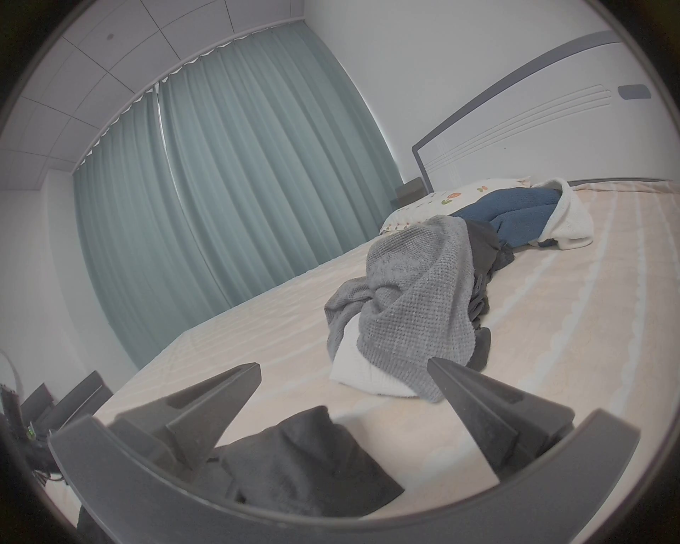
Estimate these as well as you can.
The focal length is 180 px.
Query: Who's closer to the camera, the point at (329, 187) or the point at (267, 380)?
Result: The point at (267, 380)
Query: How do the point at (282, 160) and the point at (365, 434) compare, which is closer to the camera?
Result: The point at (365, 434)
Query: Where along the depth axis is the point at (260, 266), counting from the camera? Report lengths in mm.
Result: 1310 mm
Query: Work out how far the point at (461, 344) is from the camera's viewpoint. Report lengths in mm.
Result: 114 mm
